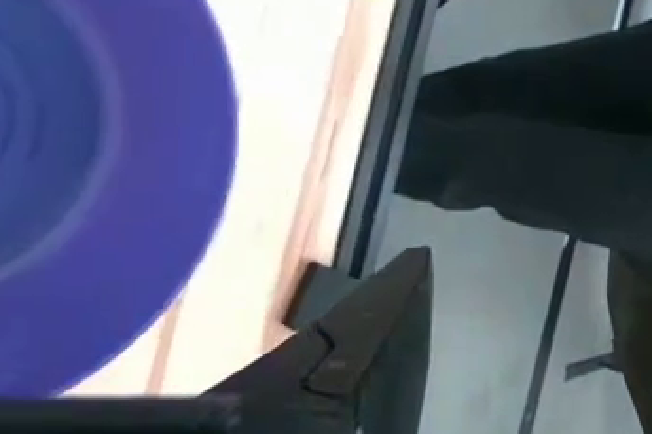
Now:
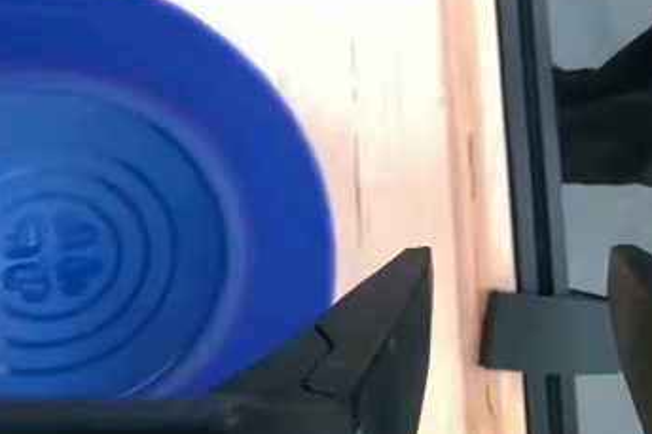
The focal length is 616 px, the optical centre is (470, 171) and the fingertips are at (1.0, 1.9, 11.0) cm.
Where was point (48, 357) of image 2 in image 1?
out of view
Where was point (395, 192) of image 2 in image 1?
[260, 153]
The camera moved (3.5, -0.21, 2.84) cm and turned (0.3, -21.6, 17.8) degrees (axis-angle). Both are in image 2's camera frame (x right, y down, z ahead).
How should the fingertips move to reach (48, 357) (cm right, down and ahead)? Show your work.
In image 1: out of view, so can't triangulate
Depth: about 15.3 cm
Right of the camera = (x - centre x) * depth / focal length = (48 - 470) * 15.3 / 616 = -10.5 cm
Down from the camera = (y - centre y) * depth / focal length = (357 - 171) * 15.3 / 616 = 4.6 cm
From the fingertips = (right, down, depth) - fingertips = (-10.5, 4.6, 15.3) - (1.0, 1.9, 11.0) = (-11.5, 2.7, 4.3) cm
Between the fingers? no
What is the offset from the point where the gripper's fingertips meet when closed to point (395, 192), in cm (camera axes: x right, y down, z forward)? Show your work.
In image 1: (260, 153)
Lens distortion: small
Without the rotation = (260, 153) rotated by (-0.3, 21.6, -17.8) degrees = (501, 184)
Parallax in x = 501 - 395 = 106 px
Pixels from centre = 501 - 470 = 31 px
Depth = (focal length * move right - pixels from centre * move ahead) / parallax = (616 * 3.5 - 31 * 2.84) / 106 = (2156 - 88.04) / 106 = 2067.96 / 106 = 19.5 cm
Right of the camera = (x - centre x) * depth / focal length = (395 - 470) * 19.5 / 616 = -2.4 cm
Down from the camera = (y - centre y) * depth / focal length = (192 - 171) * 19.5 / 616 = 0.7 cm
From the fingertips = (right, down, depth) - fingertips = (-2.4, 0.7, 19.5) - (1.0, 1.9, 11.0) = (-3.4, -1.2, 8.5) cm
Between the fingers? no
